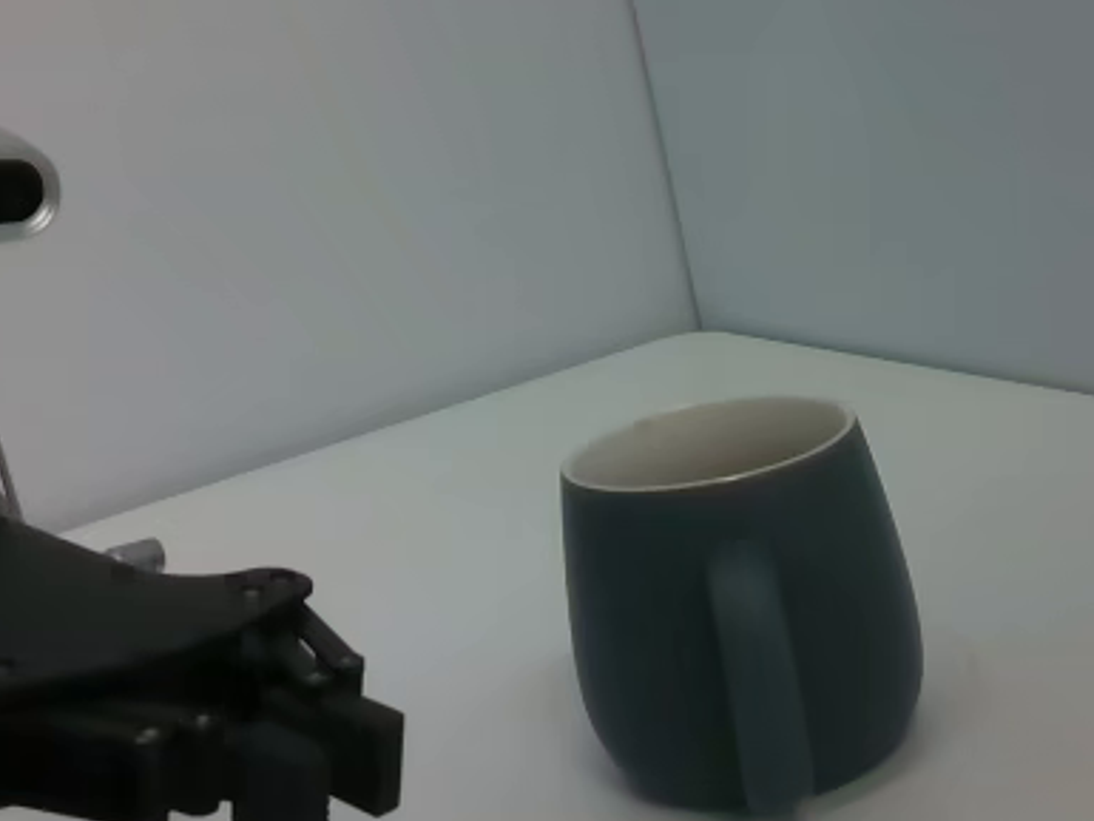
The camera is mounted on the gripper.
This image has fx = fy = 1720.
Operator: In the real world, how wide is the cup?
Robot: 89 mm
